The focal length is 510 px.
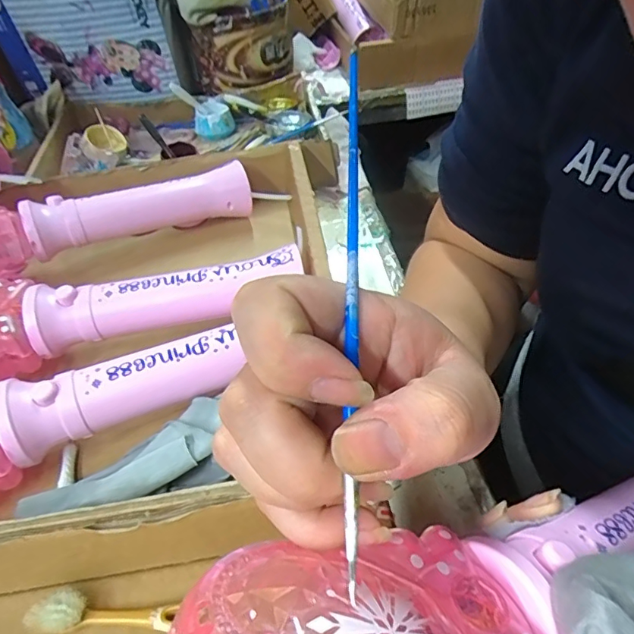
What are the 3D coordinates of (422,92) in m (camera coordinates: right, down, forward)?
(0.141, -0.298, 0.672)

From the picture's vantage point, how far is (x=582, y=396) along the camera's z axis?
0.988 feet

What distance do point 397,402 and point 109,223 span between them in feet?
1.188

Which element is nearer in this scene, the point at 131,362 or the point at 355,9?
the point at 131,362

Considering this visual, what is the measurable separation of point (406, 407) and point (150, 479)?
189 millimetres

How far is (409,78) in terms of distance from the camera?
67.7 centimetres

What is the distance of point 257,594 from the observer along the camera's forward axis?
0.410ft

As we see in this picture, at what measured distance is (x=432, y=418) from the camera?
0.400 ft

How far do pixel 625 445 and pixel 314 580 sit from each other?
0.235 metres

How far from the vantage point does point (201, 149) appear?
0.586m

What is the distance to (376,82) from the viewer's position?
66.6cm

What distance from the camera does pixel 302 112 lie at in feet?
2.014

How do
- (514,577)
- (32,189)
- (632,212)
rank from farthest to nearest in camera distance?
(32,189) > (632,212) > (514,577)

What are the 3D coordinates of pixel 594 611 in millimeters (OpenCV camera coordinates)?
(75, 79, 136)

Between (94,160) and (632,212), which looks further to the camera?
(94,160)

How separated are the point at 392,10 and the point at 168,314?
1.674ft

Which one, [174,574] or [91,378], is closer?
[174,574]

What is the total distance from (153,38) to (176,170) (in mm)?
198

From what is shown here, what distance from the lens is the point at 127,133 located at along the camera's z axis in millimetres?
612

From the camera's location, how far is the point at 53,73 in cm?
56.7

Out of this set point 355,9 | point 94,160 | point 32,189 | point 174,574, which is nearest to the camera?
point 174,574

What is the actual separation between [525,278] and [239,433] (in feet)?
0.896

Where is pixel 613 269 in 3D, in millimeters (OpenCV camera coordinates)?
(132, -21, 225)
